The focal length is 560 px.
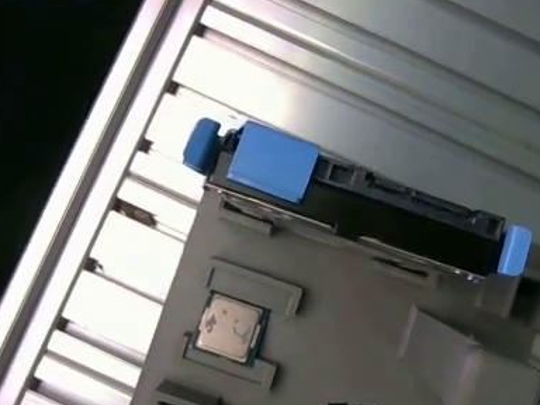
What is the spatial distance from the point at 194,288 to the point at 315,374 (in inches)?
3.47

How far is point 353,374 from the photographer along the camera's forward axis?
1.072ft

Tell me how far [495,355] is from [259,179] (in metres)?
0.105

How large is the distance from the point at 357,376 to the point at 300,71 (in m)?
0.190

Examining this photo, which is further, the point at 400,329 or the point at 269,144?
the point at 400,329

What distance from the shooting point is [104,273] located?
0.348 m

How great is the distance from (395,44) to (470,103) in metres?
0.060

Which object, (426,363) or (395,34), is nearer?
(426,363)

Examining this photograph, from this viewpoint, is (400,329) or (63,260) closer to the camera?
(400,329)

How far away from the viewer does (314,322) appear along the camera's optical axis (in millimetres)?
330

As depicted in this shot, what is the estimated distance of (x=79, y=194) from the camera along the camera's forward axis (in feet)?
1.145

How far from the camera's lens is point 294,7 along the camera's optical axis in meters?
0.352

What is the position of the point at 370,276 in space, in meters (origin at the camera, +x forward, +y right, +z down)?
(0.329, 0.060, 0.044)

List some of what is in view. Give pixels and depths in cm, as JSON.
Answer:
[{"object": "disk", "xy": [409, 217], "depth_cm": 18.4}, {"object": "processor chip", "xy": [232, 325], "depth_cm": 32.4}, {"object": "grey fixture tray", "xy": [332, 350], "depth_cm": 32.8}]

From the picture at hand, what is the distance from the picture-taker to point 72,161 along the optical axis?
34.9 centimetres

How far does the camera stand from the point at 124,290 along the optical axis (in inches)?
13.60

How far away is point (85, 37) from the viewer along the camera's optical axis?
1.184 m

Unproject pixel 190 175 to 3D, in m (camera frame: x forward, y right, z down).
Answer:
(0.348, -0.048, -0.017)
